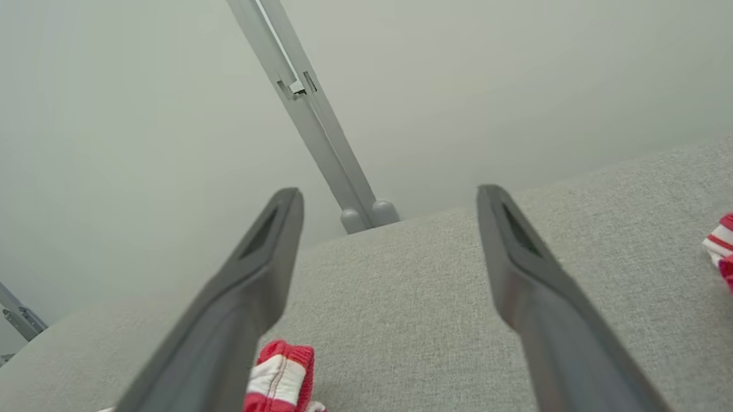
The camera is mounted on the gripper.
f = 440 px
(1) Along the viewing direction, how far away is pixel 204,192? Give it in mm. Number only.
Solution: 854
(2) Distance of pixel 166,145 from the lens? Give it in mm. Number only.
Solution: 811
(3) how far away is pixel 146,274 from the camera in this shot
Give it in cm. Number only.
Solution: 101.6
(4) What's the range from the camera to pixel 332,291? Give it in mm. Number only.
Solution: 404
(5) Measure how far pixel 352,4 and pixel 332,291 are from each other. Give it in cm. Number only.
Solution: 42.2
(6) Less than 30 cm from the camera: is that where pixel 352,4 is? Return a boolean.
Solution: false
